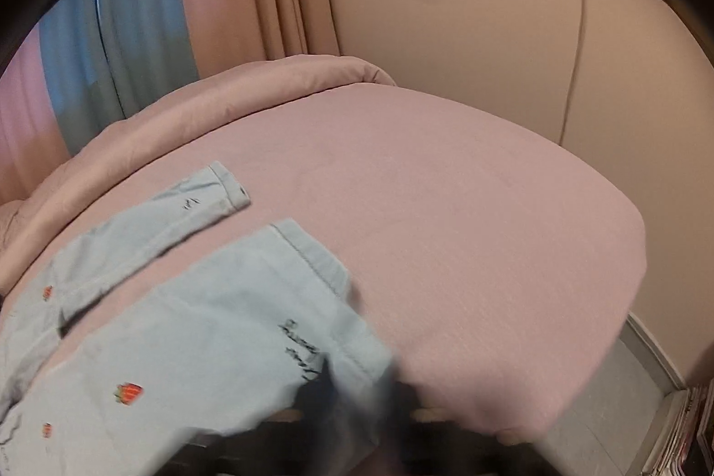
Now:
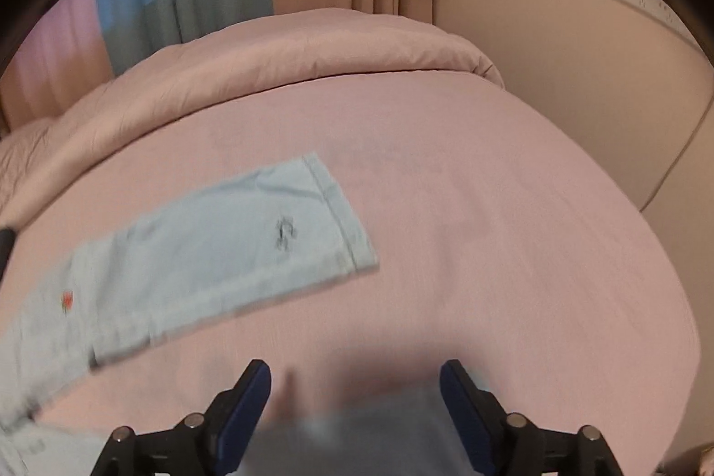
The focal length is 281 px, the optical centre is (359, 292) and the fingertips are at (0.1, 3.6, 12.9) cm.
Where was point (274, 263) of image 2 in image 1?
[181, 217]
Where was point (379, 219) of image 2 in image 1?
[254, 180]
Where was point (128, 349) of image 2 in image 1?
[87, 303]
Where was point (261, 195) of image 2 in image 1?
[179, 193]
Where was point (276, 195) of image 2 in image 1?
[190, 191]
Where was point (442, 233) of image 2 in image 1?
[298, 173]
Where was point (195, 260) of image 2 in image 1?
[135, 237]
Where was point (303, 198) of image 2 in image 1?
[207, 187]
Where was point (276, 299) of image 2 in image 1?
[183, 237]
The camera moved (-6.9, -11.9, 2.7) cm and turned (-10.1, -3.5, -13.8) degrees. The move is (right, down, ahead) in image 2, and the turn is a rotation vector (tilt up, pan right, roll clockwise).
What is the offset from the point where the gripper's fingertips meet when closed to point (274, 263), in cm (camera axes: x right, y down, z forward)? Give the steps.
Match in image 1: (181, 217)
Lens distortion: too large to triangulate
Depth ~ 18.2 cm
Right of the camera ~ -5.7 cm
Down from the camera ~ -2.0 cm
Offset = (right, down, depth) - fingertips = (-5.7, -2.0, 18.2) - (0.1, 3.6, 12.9) = (-5.8, -5.6, 5.3) cm
Between the fingers? no
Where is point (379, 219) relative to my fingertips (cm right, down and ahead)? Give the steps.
Match in image 1: (254, 180)
Lens distortion: too large to triangulate
Depth ~ 20.0 cm
Right of the camera = (x - centre x) * depth / focal length = (379 - 359) * 20.0 / 281 = 1.4 cm
Down from the camera = (y - centre y) * depth / focal length = (219 - 292) * 20.0 / 281 = -5.2 cm
Offset = (right, down, depth) - fingertips = (1.4, -5.2, 20.0) - (0.1, 3.6, 12.9) = (1.3, -8.8, 7.1) cm
Between the fingers? no
